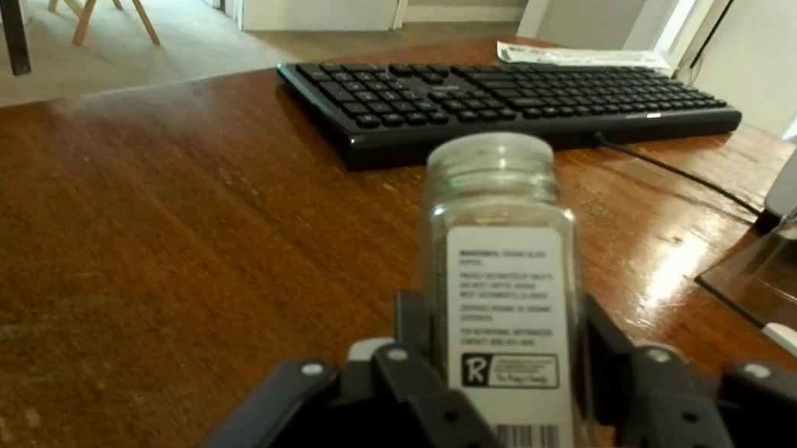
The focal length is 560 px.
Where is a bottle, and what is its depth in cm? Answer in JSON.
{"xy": [501, 282], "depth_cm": 14.5}
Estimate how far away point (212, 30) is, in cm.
254.9
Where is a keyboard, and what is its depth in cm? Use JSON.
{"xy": [389, 110], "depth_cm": 38.0}
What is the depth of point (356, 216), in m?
0.320
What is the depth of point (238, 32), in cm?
260.3
